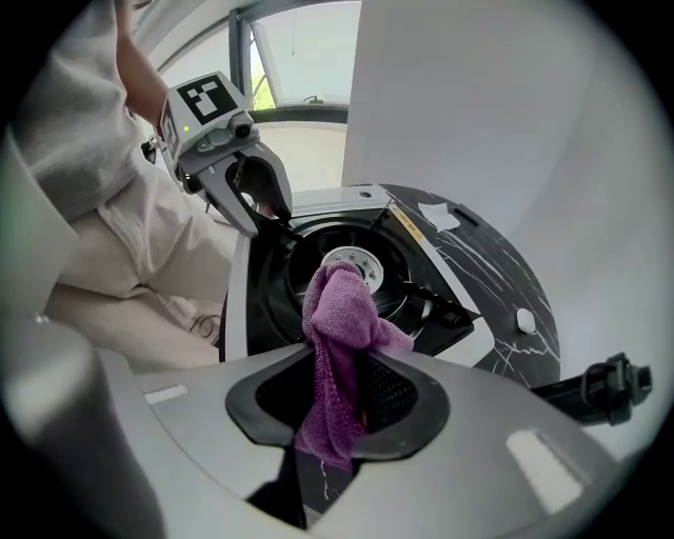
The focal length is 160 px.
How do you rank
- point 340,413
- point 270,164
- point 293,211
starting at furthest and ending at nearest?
point 293,211, point 270,164, point 340,413

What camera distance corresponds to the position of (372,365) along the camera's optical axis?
8.3cm

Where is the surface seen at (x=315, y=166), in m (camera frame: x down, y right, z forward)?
(-0.745, -0.172, 1.071)

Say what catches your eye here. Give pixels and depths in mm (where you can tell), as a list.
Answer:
- burner (353,260)
- purple cloth (337,317): 96 mm

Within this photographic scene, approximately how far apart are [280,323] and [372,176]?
31.70 inches

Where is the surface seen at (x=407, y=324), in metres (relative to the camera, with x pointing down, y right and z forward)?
(0.053, 0.062, 0.132)

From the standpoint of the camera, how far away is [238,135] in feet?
0.429

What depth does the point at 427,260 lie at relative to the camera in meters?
0.187

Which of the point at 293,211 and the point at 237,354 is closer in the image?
the point at 237,354

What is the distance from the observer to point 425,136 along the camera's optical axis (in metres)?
0.510

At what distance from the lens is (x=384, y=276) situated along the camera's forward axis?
0.169 meters

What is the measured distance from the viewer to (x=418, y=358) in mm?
74

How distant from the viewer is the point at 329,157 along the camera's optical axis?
0.983 meters

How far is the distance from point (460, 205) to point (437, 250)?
0.314 m

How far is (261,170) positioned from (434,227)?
401mm

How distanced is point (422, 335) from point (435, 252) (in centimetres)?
12.2

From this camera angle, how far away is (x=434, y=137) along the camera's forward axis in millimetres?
500

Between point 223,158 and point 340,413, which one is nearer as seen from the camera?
point 340,413
